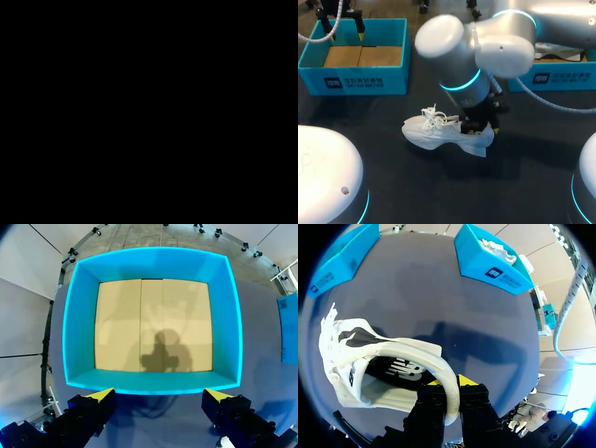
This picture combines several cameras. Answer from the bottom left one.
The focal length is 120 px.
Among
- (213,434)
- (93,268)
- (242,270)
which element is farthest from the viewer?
(242,270)

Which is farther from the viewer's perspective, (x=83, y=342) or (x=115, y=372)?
(x=115, y=372)

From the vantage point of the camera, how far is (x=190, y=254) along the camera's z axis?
8.81 inches

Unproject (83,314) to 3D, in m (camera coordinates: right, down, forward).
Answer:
(-0.178, -0.059, 0.289)

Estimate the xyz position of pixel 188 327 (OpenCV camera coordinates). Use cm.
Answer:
(11.0, -2.4, 33.1)

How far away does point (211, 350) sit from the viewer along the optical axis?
32.0cm

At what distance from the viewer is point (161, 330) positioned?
0.336 metres

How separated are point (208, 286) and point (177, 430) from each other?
486 mm

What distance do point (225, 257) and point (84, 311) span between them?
0.384 metres

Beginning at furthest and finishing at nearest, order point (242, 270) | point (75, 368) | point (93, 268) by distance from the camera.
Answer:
point (242, 270)
point (93, 268)
point (75, 368)

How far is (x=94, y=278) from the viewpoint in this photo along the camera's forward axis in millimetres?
327

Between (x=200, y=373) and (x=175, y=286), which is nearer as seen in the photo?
(x=200, y=373)

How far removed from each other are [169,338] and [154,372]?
103mm

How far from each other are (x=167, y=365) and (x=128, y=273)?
28.8 cm

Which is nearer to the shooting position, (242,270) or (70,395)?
(70,395)

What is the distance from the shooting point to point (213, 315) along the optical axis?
312mm

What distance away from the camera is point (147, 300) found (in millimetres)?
346

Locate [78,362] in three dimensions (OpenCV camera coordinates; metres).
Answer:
(-0.178, 0.062, 0.264)

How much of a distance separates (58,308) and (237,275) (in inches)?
68.35

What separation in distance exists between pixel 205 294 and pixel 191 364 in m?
0.217

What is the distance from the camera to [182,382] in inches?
9.18

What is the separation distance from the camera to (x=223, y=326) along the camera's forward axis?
25.6 centimetres

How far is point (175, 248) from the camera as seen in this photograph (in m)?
0.214
